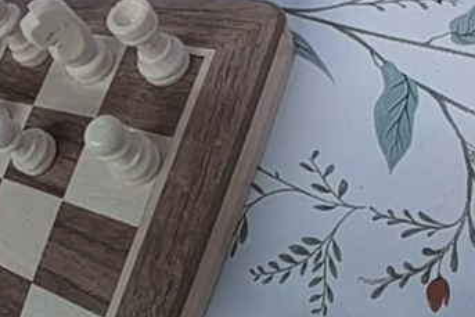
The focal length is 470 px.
In reality, the pawn located at (130, 154) is 14mm wide.
The board located at (75, 274) appears at a camera distance of 148mm.
The camera is separated from the pawn located at (130, 154) by 134mm.
